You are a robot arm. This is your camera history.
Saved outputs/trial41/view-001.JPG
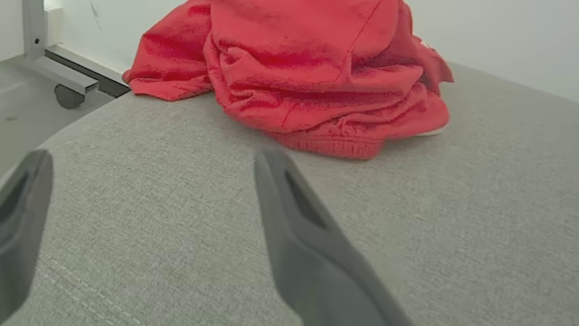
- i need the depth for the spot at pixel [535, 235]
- Around 33.8 cm.
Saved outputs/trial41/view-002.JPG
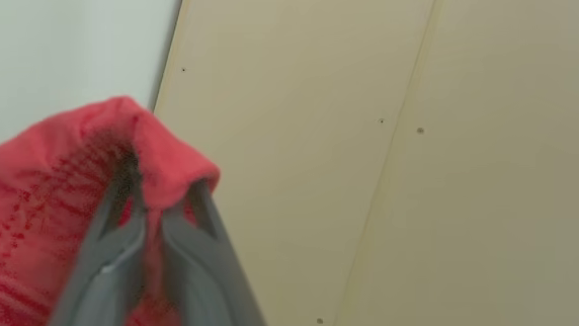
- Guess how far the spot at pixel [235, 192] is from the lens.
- Around 106.1 cm.
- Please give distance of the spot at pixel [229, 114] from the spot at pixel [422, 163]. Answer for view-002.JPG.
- Around 37.6 cm.
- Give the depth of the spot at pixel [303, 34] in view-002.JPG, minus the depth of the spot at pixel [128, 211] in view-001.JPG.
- 70.7 cm.
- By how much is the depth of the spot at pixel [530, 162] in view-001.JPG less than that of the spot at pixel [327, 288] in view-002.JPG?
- 64.5 cm.
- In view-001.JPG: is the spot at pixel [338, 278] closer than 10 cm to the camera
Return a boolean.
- True
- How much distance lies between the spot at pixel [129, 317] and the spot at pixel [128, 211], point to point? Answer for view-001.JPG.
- Around 6.9 cm.
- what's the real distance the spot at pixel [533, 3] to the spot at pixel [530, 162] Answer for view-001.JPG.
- Around 40.6 cm.
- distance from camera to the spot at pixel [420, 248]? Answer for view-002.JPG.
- Around 101.5 cm.
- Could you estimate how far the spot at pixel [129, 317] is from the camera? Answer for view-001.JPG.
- Around 24.7 cm.
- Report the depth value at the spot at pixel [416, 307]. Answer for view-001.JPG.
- Around 27.9 cm.
